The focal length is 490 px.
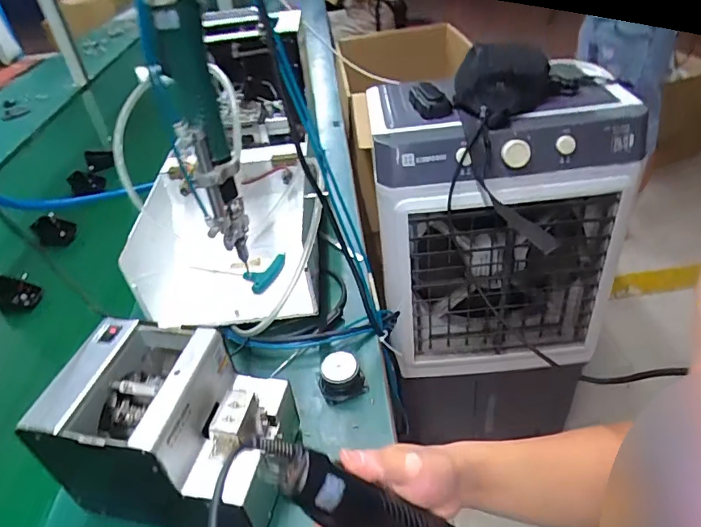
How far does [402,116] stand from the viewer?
780 mm

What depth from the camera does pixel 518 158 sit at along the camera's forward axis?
2.337 feet

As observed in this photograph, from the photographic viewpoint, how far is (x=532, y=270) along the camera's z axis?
0.865 meters

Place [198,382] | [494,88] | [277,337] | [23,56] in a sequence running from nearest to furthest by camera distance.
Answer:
[198,382] → [277,337] → [494,88] → [23,56]

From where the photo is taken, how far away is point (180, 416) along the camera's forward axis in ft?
1.289

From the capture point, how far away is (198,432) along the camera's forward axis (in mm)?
444

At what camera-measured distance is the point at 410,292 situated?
2.953 feet

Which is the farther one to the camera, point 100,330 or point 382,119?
point 382,119

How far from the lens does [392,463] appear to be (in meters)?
0.375

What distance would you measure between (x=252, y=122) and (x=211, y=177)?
0.265 metres

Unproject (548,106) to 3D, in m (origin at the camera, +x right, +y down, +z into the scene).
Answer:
(0.303, -0.240, 0.751)

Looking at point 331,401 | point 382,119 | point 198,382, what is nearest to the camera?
point 198,382

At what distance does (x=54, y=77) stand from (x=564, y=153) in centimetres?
137.8

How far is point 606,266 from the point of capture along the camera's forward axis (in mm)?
824

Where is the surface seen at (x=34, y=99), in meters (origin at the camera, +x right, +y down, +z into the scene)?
(-0.847, -0.440, 1.319)

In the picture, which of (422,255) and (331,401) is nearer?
(331,401)

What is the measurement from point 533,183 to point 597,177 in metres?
0.092

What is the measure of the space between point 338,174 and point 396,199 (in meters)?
0.249

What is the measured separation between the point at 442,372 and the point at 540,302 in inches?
9.47

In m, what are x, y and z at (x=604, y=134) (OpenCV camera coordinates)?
(0.361, -0.183, 0.700)

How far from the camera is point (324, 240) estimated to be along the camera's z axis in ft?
2.573

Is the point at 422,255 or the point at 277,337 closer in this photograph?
the point at 277,337

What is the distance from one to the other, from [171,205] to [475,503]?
1.777ft
